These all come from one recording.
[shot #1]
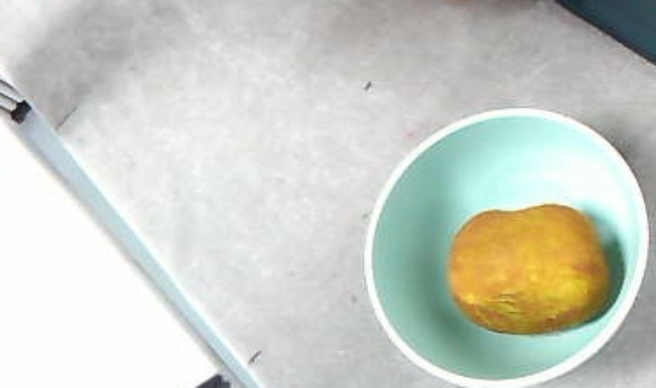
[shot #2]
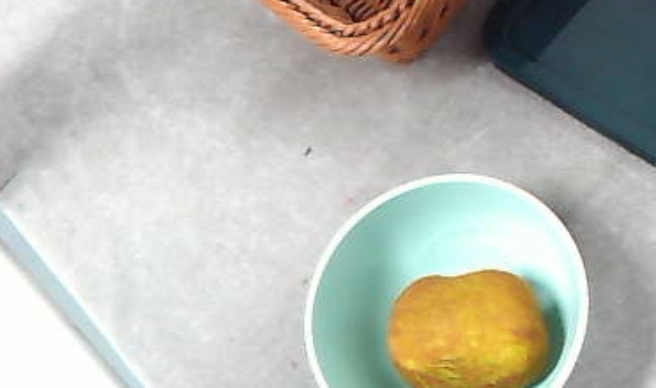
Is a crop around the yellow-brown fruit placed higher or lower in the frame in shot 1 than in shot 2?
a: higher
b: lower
a
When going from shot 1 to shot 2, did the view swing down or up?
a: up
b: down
a
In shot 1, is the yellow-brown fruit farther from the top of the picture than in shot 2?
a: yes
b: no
b
